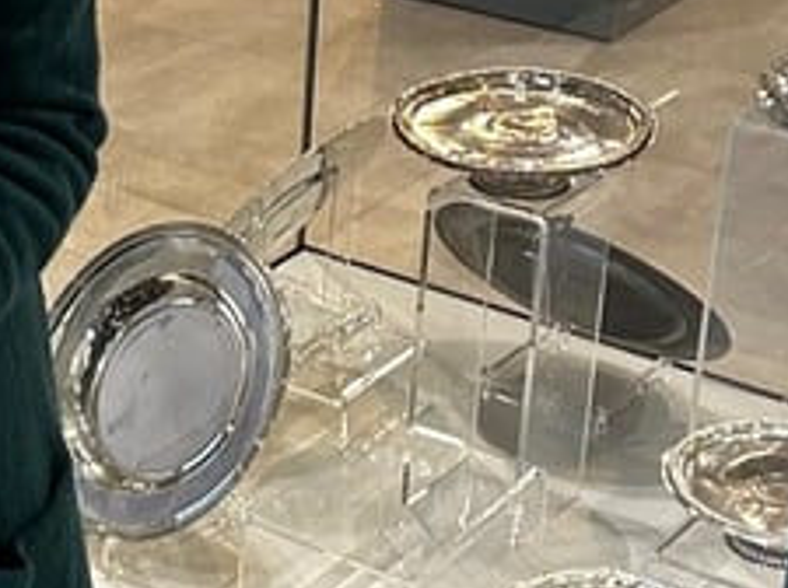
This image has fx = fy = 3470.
[request] Would a 0.3 metres slot accommodate the silver dish at (166, 376) widthwise?
[reply] yes
[request] How far is the silver dish at (166, 376) from where the picture was taken (m)? A rough figure will do.
[reply] 2.2 metres
